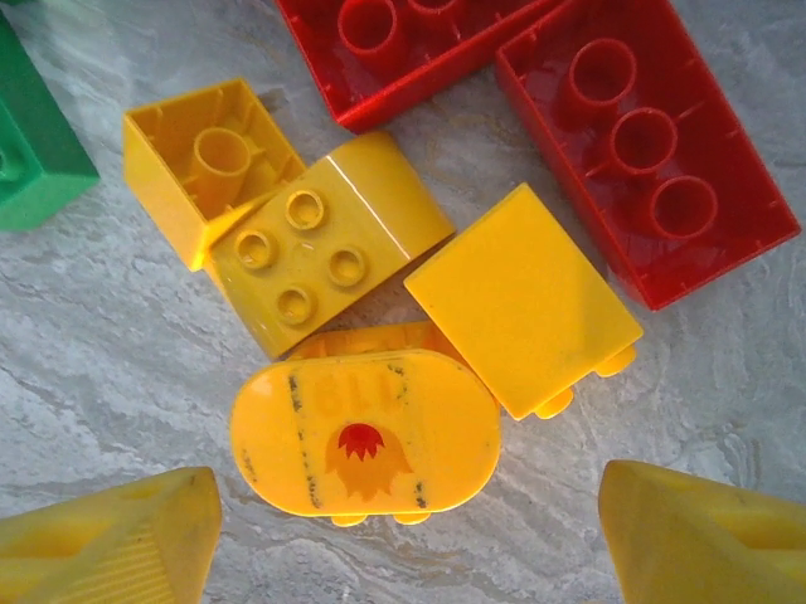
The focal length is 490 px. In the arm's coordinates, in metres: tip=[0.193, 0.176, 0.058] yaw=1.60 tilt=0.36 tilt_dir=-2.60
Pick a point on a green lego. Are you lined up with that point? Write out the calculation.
Green lego: pixel (45, 166)
Going straight down, the gripper lands at: (422, 455)
Offset right in the picture ≈ -0.099 m
Offset up in the picture ≈ 0.068 m
Picture right, in the arm's axes = (cos(yaw), sin(yaw)) = (cos(1.60), sin(1.60)) = (-0.029, 1.000)
Picture up, in the arm's axes = (-sin(yaw), cos(yaw)) = (-1.000, -0.029)
Move = offset right × picture right + offset up × picture up = -0.099 × (-0.029, 1.000) + 0.068 × (-1.000, -0.029) = (-0.065, -0.101) m
New position = tip + move = (0.193, 0.176) + (-0.065, -0.101) = (0.128, 0.075) m
Distance to move = √((-0.065)² + (-0.101)²) = 0.120 m
Lined up (within 0.02 m)? 0.120 ≥ 0.02, so no
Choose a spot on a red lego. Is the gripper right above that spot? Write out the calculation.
Red lego: pixel (617, 97)
Going straight down, the gripper lands at: (422, 455)
Offset right in the picture ≈ 0.040 m
Offset up in the picture ≈ 0.074 m
Picture right, in the arm's axes = (cos(yaw), sin(yaw)) = (cos(1.60), sin(1.60)) = (-0.029, 1.000)
Picture up, in the arm's axes = (-sin(yaw), cos(yaw)) = (-1.000, -0.029)
Move = offset right × picture right + offset up × picture up = 0.040 × (-0.029, 1.000) + 0.074 × (-1.000, -0.029) = (-0.075, 0.038) m
New position = tip + move = (0.193, 0.176) + (-0.075, 0.038) = (0.118, 0.214) m
Distance to move = √((-0.075)² + 0.038²) = 0.084 m
Lined up (within 0.02 m)? 0.084 ≥ 0.02, so no
